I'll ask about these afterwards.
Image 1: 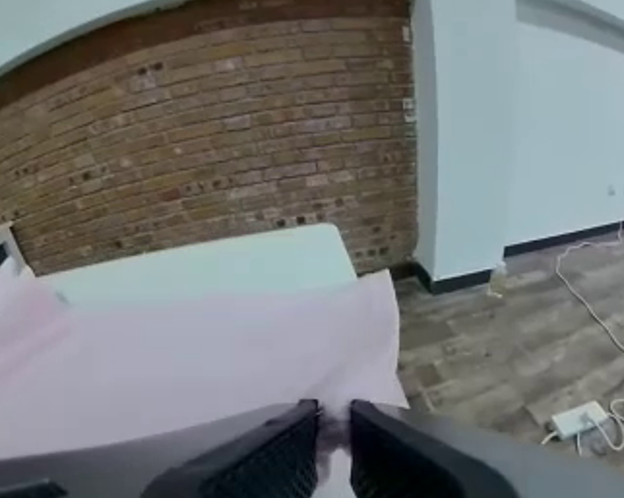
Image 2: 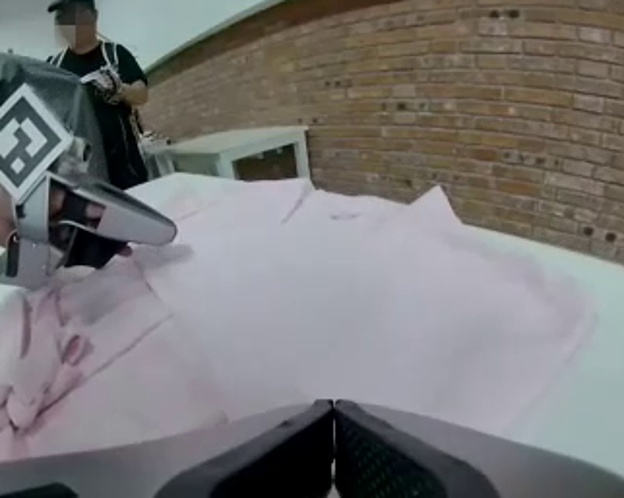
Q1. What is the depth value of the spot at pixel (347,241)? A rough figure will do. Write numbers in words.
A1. twelve inches

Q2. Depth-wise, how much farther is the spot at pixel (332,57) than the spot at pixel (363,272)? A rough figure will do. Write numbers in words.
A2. forty-one inches

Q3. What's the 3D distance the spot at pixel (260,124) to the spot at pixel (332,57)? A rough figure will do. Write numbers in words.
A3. twenty-seven inches

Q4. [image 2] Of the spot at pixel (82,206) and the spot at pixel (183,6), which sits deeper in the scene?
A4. the spot at pixel (183,6)

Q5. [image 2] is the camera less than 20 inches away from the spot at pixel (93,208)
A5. yes

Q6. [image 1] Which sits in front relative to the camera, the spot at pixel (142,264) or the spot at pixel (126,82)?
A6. the spot at pixel (142,264)

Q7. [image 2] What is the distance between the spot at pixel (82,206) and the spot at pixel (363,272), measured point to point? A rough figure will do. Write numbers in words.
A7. ten inches

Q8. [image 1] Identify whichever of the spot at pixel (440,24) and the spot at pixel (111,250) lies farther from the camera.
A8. the spot at pixel (111,250)

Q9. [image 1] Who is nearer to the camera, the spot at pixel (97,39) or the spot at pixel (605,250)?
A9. the spot at pixel (97,39)

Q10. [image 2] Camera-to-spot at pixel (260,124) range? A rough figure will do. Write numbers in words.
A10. seventy-one inches

